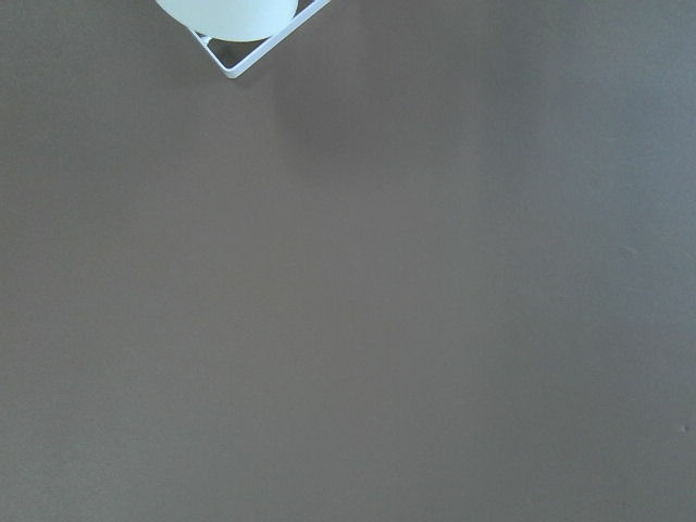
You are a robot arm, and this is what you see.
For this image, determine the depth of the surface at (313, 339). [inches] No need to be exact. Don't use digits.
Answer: thirteen inches
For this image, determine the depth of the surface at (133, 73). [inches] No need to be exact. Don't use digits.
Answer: thirteen inches
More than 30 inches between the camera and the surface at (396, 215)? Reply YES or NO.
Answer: NO
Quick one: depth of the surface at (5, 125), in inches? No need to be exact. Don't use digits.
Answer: twelve inches
